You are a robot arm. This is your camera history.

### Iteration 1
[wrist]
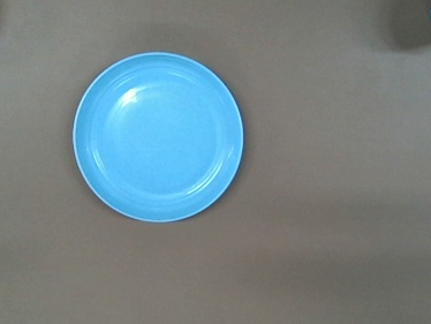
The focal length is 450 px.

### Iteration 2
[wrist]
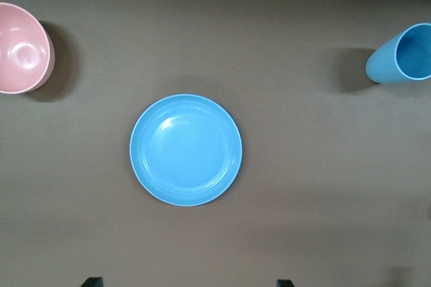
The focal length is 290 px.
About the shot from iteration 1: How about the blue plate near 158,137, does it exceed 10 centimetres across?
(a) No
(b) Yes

b

